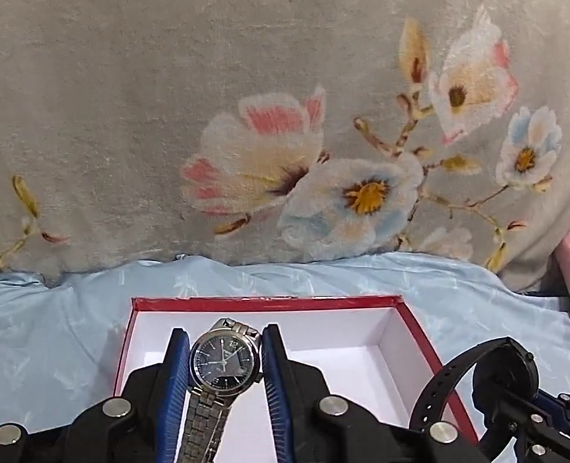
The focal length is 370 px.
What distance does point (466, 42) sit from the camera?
0.395 m

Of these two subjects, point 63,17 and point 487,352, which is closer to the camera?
point 487,352

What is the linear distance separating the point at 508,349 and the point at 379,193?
14.88 inches

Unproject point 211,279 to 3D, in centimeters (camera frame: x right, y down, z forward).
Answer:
(-9.9, 6.5, 49.2)

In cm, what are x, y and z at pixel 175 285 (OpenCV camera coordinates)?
(-14.5, 7.3, 47.0)

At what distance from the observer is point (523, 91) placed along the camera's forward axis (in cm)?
45.1

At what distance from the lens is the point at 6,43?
0.277 metres

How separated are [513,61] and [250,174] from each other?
0.428 metres

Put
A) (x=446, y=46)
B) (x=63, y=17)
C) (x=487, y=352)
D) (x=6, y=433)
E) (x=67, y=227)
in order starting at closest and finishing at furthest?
(x=6, y=433) → (x=487, y=352) → (x=63, y=17) → (x=446, y=46) → (x=67, y=227)

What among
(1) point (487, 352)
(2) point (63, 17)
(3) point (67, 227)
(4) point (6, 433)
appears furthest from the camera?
(3) point (67, 227)

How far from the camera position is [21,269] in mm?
473

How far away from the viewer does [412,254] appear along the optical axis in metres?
0.630

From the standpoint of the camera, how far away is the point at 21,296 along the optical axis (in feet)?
1.415

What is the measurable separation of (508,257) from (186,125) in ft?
2.025

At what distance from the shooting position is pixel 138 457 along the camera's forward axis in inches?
2.33

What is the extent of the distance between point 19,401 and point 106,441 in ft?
1.308

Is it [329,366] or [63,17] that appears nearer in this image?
[63,17]

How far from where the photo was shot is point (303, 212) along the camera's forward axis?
1.733 ft

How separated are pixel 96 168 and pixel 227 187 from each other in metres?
0.170

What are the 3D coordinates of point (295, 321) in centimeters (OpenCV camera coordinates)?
(1.4, 10.8, 43.6)

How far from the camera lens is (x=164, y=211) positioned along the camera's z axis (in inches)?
18.79

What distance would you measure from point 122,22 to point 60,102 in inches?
4.68

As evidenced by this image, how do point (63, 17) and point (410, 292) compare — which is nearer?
point (63, 17)
